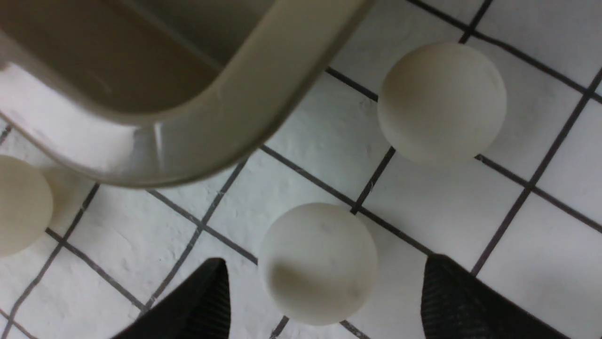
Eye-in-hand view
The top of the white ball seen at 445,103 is 3 cm above the table.
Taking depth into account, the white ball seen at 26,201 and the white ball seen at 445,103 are 15 cm apart.
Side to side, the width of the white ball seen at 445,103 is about 4 cm.
